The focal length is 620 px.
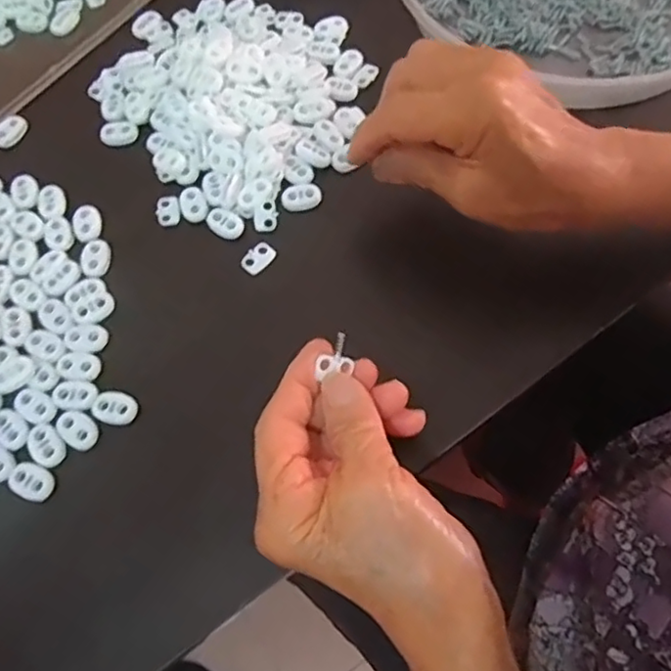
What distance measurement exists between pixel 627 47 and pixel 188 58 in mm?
279

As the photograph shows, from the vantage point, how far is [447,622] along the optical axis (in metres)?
0.220

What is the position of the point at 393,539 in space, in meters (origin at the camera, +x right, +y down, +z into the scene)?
(0.021, 0.072, 0.221)

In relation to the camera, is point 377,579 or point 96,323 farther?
point 96,323

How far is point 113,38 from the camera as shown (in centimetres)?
41.9

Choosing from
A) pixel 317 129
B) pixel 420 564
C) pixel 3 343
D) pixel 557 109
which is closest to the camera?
pixel 420 564

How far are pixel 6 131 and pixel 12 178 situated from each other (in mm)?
40

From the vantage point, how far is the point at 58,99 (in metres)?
0.400

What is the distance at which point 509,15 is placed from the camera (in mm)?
399

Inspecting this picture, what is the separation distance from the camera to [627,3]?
0.399 m

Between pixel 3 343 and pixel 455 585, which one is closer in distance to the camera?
pixel 455 585

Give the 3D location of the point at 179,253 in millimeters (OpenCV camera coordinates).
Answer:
(-89, -47, 355)

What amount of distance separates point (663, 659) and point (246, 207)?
306 mm

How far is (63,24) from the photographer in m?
0.419

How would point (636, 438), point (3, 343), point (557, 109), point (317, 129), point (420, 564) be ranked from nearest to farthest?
1. point (420, 564)
2. point (557, 109)
3. point (3, 343)
4. point (317, 129)
5. point (636, 438)

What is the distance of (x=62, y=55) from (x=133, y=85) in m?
0.064

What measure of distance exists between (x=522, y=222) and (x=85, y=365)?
22.9 cm

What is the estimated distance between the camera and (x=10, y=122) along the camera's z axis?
0.392 m

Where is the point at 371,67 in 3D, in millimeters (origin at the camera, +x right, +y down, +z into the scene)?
(23, -172, 394)

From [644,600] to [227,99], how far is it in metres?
0.352

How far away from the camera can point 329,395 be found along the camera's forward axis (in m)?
0.265

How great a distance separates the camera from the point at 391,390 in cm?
27.7

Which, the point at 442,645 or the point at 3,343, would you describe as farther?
the point at 3,343
